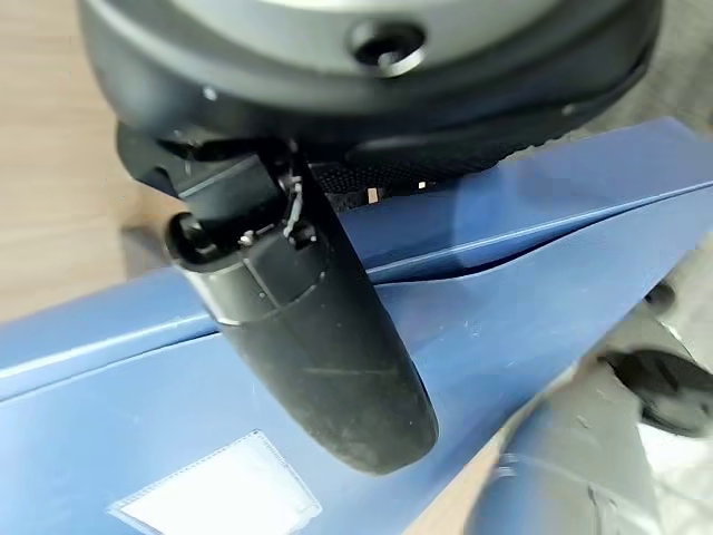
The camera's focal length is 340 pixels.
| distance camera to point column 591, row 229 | 105 mm |
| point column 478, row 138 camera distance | 58 mm |
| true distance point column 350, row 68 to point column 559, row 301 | 111 mm |
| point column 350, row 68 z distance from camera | 46 mm |
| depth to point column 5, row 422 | 92 mm |
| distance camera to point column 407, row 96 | 49 mm |
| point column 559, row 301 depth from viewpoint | 120 mm |
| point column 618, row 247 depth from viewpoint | 114 mm |
